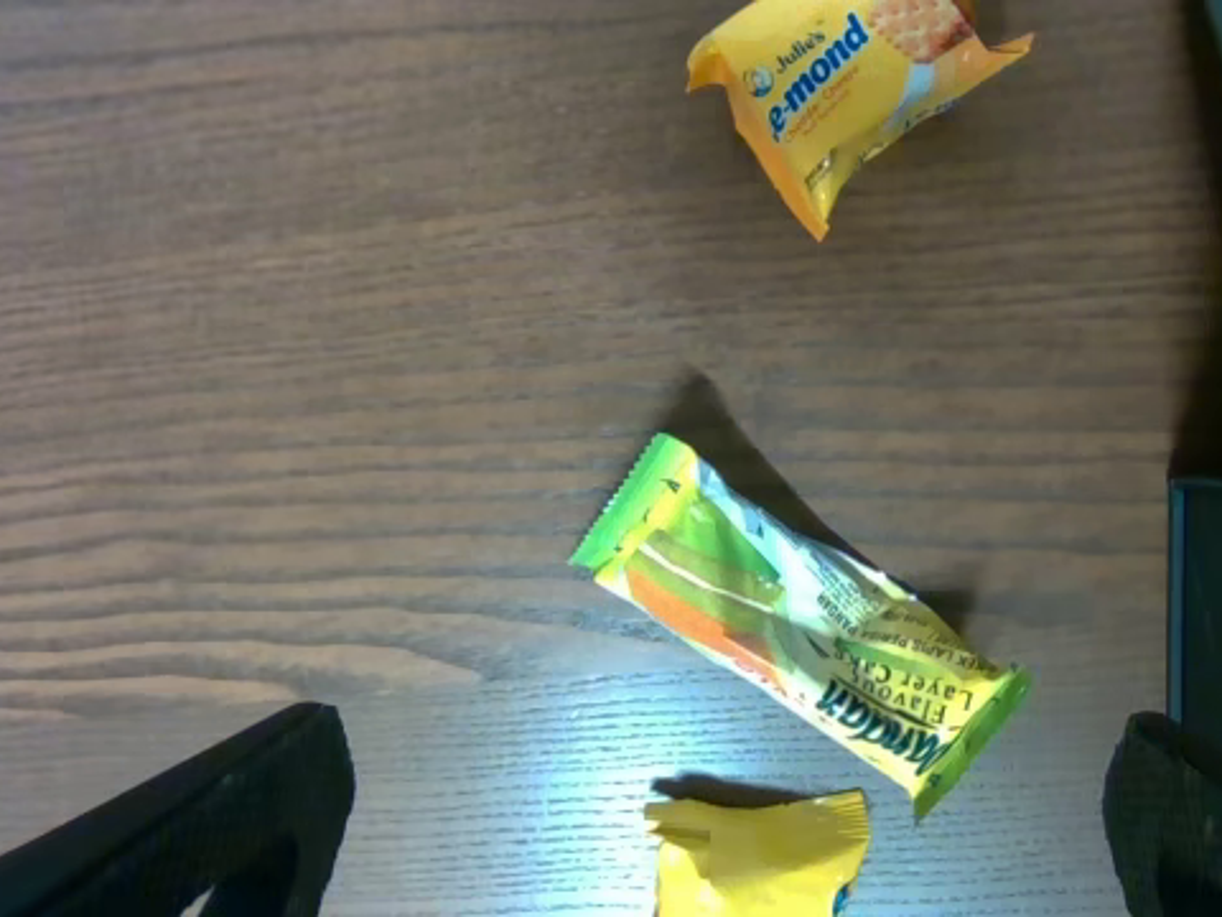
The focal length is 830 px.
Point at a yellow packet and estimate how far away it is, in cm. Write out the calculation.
Pixel: (752, 862)
Edge pixels: (660, 862), (863, 852)
Size in pixels = sqrt((863 - 660)^2 + (862 - 852)^2) = 203 px
Physical size: about 5.7 cm
Distance = focal length * physical size / size in pixels = 830 * 5.7 / 203 = 23.3 cm
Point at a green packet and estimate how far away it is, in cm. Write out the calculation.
Pixel: (780, 607)
Edge pixels: (620, 488), (978, 749)
Size in pixels = sqrt((978 - 620)^2 + (749 - 488)^2) = 443 px
Physical size: about 11.6 cm
Distance = focal length * physical size / size in pixels = 830 * 11.6 / 443 = 21.7 cm
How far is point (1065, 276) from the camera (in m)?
0.24
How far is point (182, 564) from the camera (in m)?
0.26
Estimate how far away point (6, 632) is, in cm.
26.3
